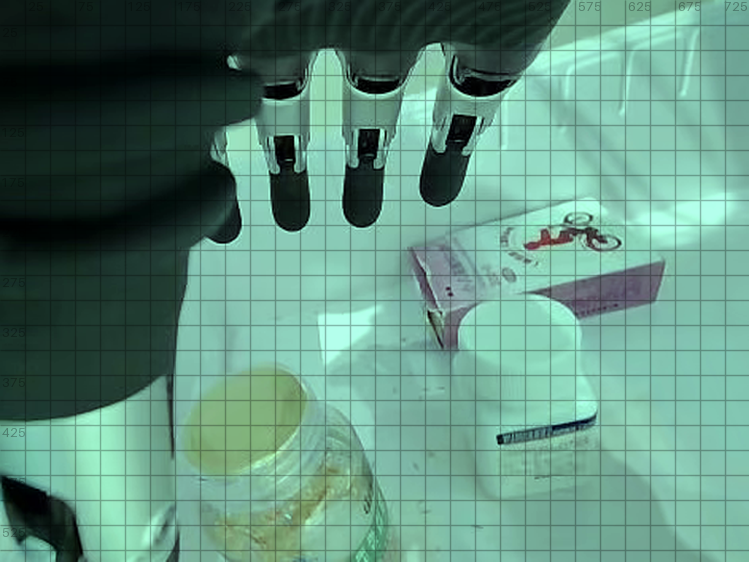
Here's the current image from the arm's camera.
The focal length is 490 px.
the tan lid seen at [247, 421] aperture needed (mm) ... 34
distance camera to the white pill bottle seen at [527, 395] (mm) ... 152
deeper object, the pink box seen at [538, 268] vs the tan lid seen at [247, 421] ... pink box
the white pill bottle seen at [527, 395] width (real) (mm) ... 41
